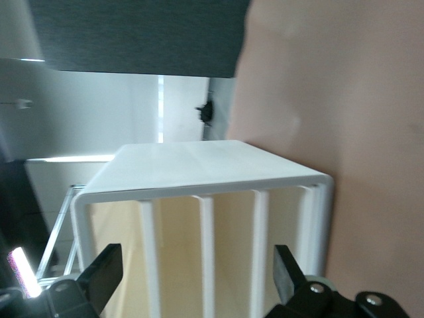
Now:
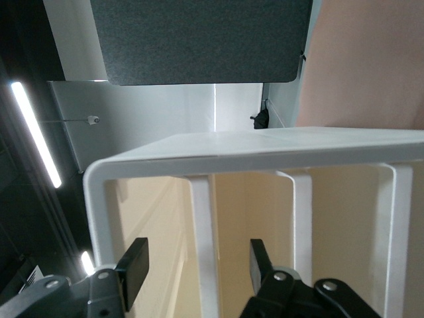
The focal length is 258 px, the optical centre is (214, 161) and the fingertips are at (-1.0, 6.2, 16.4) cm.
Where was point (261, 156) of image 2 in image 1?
[182, 189]
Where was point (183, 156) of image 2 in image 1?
[135, 189]
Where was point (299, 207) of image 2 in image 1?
[205, 218]
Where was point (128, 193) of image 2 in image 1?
[97, 207]
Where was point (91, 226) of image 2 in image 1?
[76, 239]
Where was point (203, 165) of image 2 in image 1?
[147, 193]
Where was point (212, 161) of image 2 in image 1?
[153, 191]
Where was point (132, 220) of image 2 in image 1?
[98, 225]
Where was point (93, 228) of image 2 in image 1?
[78, 241]
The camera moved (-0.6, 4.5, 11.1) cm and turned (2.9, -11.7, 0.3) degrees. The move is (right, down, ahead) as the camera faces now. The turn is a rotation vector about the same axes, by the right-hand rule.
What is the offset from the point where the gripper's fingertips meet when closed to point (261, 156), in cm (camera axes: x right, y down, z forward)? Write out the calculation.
Match in image 1: (182, 189)
Lens distortion: small
Corrected for the turn = (182, 189) rotated by (-2.9, 11.7, -0.3) degrees = (235, 202)
Shift in y = 202 - 156 = 46 px
Pixels from centre = 202 - 161 = 41 px
Depth = (focal length * move down - pixels from centre * move ahead) / shift = (258 * 4.5 - 41 * 11.1) / 46 = (1161 - 455.1) / 46 = 705.9 / 46 = 15.3 cm
Right of the camera = (x - centre x) * depth / focal length = (261 - 214) * 15.3 / 258 = 2.8 cm
Down from the camera = (y - centre y) * depth / focal length = (156 - 161) * 15.3 / 258 = -0.3 cm
From the fingertips = (right, down, depth) - fingertips = (2.8, -0.3, 15.3) - (-1.0, 6.2, 16.4) = (3.8, -6.5, -1.1) cm
Between the fingers? no
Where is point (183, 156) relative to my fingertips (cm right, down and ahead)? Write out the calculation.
Match in image 1: (135, 189)
Lens distortion: small
Corrected for the turn = (135, 189) rotated by (-2.9, 11.7, -0.3) degrees = (190, 201)
Shift in y = 201 - 156 = 45 px
Pixels from centre = 201 - 161 = 40 px
Depth = (focal length * move down - pixels from centre * move ahead) / shift = (258 * 4.5 - 40 * 11.1) / 45 = (1161 - 444) / 45 = 717 / 45 = 15.9 cm
Right of the camera = (x - centre x) * depth / focal length = (183 - 214) * 15.9 / 258 = -1.9 cm
Down from the camera = (y - centre y) * depth / focal length = (156 - 161) * 15.9 / 258 = -0.3 cm
From the fingertips = (right, down, depth) - fingertips = (-1.9, -0.3, 15.9) - (-1.0, 6.2, 16.4) = (-0.9, -6.5, -0.5) cm
Between the fingers? no
